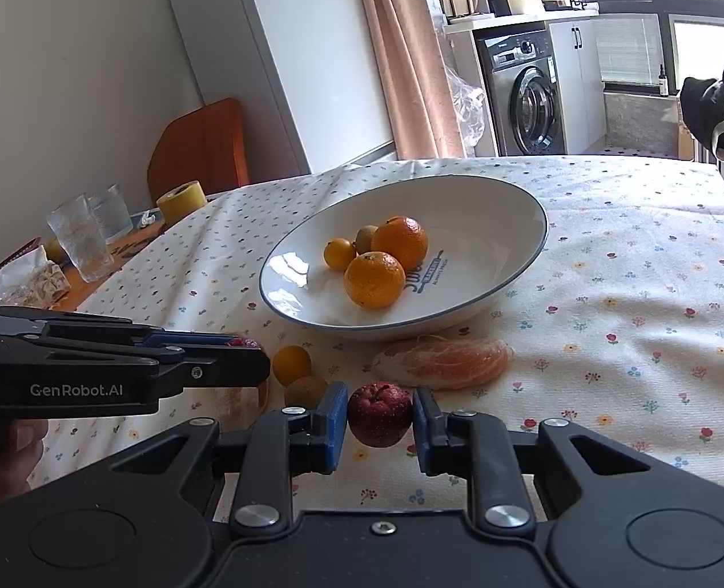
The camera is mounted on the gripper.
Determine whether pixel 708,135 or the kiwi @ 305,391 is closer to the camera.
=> The kiwi @ 305,391
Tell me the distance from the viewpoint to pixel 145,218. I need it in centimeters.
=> 73.1cm
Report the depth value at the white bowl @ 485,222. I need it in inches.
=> 12.5in
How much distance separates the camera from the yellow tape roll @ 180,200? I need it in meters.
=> 0.622m
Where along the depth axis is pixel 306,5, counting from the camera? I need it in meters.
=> 0.958m
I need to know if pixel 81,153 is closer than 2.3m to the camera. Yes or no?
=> Yes
